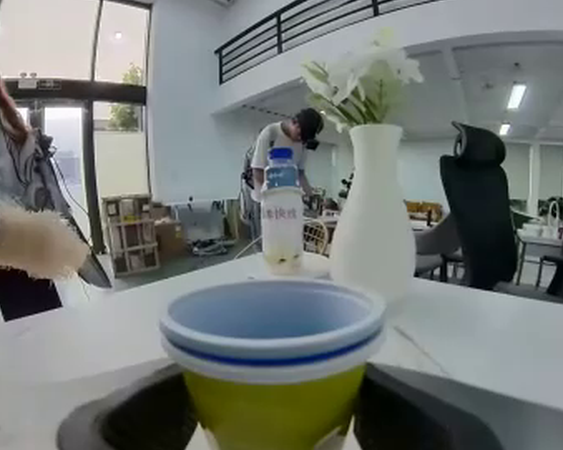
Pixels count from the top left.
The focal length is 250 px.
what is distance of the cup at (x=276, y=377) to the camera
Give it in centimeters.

5.1

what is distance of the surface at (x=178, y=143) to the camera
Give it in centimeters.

395.6

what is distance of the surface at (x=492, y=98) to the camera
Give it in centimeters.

303.8

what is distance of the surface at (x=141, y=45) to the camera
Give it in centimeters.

350.0

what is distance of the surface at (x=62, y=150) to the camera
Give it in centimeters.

295.5

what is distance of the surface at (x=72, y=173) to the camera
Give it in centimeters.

309.4

